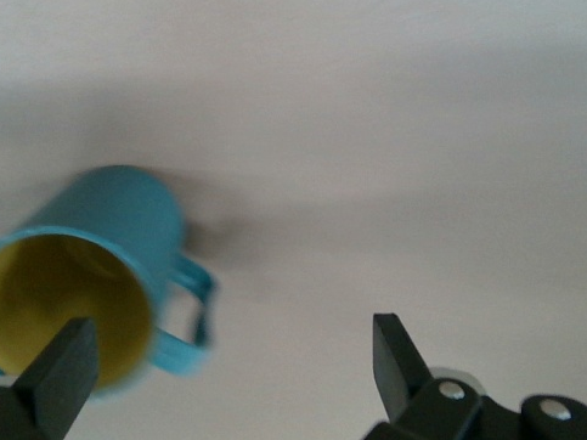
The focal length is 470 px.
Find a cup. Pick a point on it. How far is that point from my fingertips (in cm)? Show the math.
Where the fingertips would meet: pixel (235, 323), depth ≈ 16.4 cm
Cup: pixel (43, 278), depth ≈ 24.0 cm
Forward = object depth - fingertip depth = 24.0 - 16.4 = 7.6 cm
Right of the fingertips ≈ -10.4 cm
Down from the fingertips ≈ 0.5 cm
Total distance = √(forward² + right² + down²) = √(7.6² + (-10.4)² + 0.5²) = 12.9 cm
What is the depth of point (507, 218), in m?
0.30
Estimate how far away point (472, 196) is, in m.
0.29
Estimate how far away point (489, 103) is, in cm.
27.9
